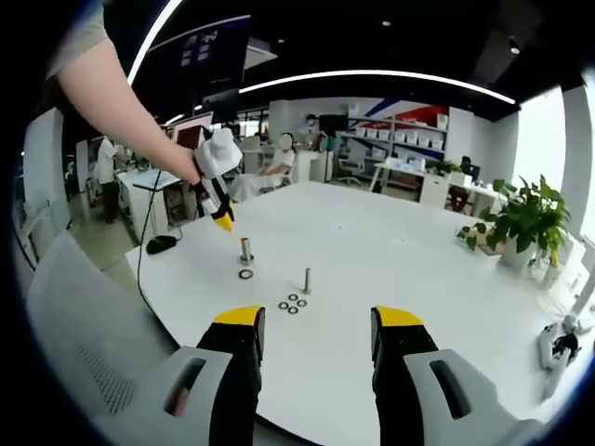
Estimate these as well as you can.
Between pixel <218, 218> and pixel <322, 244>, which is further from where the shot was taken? Pixel <322, 244>
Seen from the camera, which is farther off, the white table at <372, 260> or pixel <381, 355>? The white table at <372, 260>
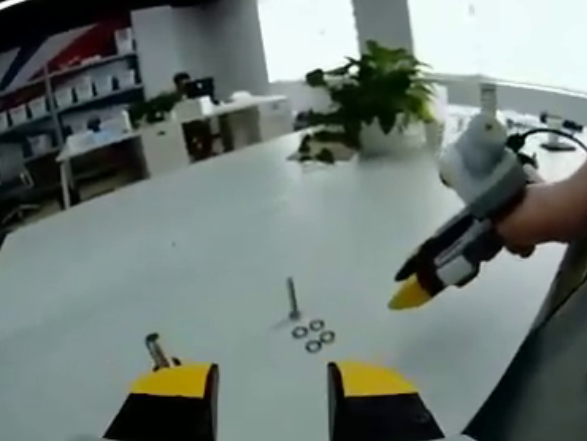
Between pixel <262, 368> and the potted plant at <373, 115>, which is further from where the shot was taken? The potted plant at <373, 115>
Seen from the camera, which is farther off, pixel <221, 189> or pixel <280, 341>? Pixel <221, 189>
